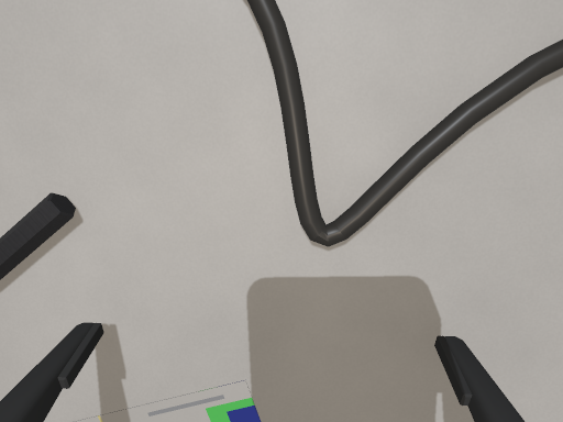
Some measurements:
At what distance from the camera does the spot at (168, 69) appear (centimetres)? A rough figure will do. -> 10 centimetres
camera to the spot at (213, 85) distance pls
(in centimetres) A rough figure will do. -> 10 centimetres
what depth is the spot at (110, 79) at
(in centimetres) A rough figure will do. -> 10 centimetres
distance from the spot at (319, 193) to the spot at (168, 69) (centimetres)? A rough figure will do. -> 5 centimetres
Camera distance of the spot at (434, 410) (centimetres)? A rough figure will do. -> 11 centimetres
